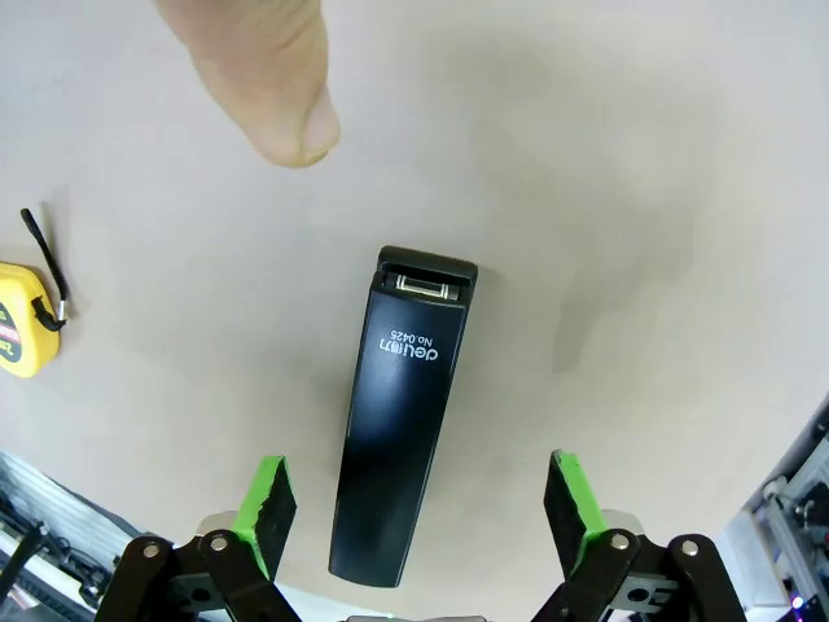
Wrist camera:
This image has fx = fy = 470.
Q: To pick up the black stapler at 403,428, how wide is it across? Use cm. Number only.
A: 2.7
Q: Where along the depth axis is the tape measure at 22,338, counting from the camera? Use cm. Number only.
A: 17.0
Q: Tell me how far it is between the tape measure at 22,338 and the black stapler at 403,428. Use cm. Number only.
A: 19.0
